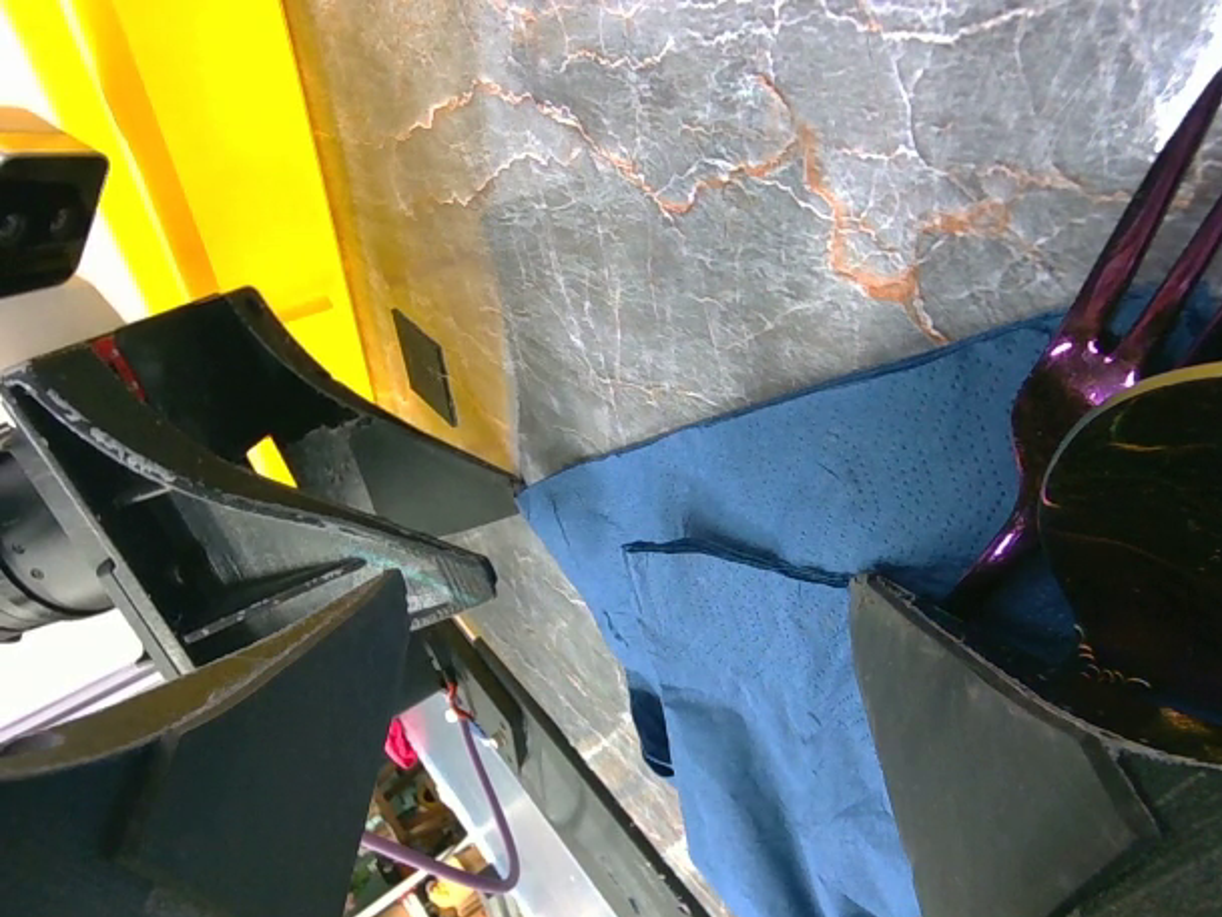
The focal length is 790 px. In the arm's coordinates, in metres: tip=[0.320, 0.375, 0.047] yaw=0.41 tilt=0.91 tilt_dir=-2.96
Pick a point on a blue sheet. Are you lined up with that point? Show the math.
Blue sheet: pixel (711, 542)
Spot straight below the gripper: (752, 519)
Offset right in the image ≈ -0.011 m
Offset up in the image ≈ -0.015 m
Image right, in the arm's axes = (cos(yaw), sin(yaw)) = (cos(0.41), sin(0.41)) = (0.917, 0.399)
Image up, in the arm's axes = (-sin(yaw), cos(yaw)) = (-0.399, 0.917)
Move = offset right · image right + offset up · image up = -0.011 · (0.917, 0.399) + (-0.015) · (-0.399, 0.917) = (-0.004, -0.018) m
New position = tip + move = (0.320, 0.375) + (-0.004, -0.018) = (0.316, 0.357) m
Distance to move = √((-0.004)² + (-0.018)²) = 0.018 m
Lined up (within 0.02 m)? 0.018 < 0.02, so yes
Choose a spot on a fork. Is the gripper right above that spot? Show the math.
Fork: pixel (1080, 370)
Spot straight below the gripper: (752, 519)
Offset right in the image ≈ 0.052 m
Offset up in the image ≈ 0.061 m
Image right, in the arm's axes = (cos(yaw), sin(yaw)) = (cos(0.41), sin(0.41)) = (0.917, 0.399)
Image up, in the arm's axes = (-sin(yaw), cos(yaw)) = (-0.399, 0.917)
Move = offset right · image right + offset up · image up = 0.052 · (0.917, 0.399) + 0.061 · (-0.399, 0.917) = (0.023, 0.077) m
New position = tip + move = (0.320, 0.375) + (0.023, 0.077) = (0.343, 0.452) m
Distance to move = √(0.023² + 0.077²) = 0.080 m
Lined up (within 0.02 m)? 0.080 ≥ 0.02, so no
